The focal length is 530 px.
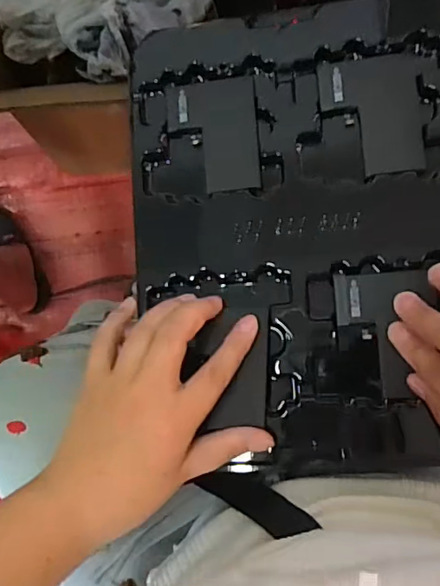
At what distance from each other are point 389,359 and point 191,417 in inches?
4.86

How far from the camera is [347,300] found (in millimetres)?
326

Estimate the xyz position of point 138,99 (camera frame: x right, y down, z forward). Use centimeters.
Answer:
(-5.5, -13.1, 36.3)

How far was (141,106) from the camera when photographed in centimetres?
36.3

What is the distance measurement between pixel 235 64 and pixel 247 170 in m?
0.070

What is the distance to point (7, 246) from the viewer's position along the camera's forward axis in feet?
3.610

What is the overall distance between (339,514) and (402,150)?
0.735ft

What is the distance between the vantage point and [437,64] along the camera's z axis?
33.3 cm

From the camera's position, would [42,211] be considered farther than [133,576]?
Yes

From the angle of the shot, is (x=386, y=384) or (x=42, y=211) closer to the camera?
(x=386, y=384)

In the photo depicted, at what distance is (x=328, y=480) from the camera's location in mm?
336

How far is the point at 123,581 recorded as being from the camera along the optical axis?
41.1cm

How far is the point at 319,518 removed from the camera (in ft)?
0.982

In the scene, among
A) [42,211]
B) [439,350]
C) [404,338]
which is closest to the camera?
[439,350]

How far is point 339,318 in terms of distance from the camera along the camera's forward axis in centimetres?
32.6

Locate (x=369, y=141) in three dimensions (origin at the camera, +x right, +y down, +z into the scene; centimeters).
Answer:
(9.5, -9.6, 33.6)

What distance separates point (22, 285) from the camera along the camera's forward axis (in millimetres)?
1096

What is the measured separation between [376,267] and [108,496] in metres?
0.204

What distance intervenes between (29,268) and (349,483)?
939 mm

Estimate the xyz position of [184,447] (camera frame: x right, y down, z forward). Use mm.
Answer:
(-20, 86, 291)

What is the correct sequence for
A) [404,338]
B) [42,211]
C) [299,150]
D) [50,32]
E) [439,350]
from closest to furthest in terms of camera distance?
[439,350] < [404,338] < [299,150] < [50,32] < [42,211]

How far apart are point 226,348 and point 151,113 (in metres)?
0.170

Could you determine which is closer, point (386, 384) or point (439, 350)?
point (439, 350)
